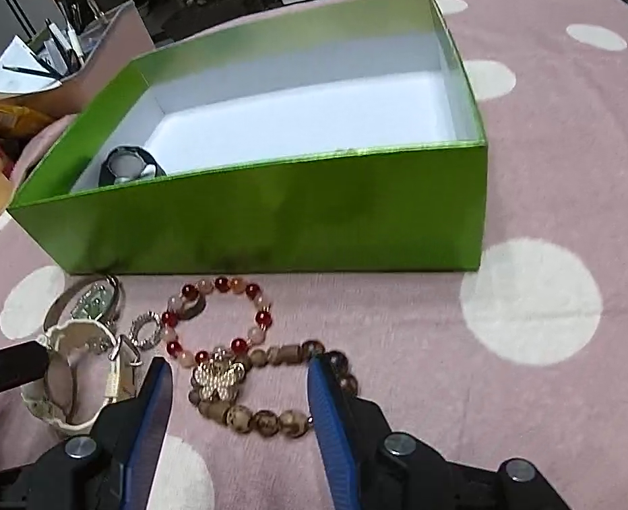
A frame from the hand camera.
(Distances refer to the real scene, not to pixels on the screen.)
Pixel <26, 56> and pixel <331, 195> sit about 566 mm from each other.
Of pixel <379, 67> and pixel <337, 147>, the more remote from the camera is pixel <379, 67>.
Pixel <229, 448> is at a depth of 163 mm.
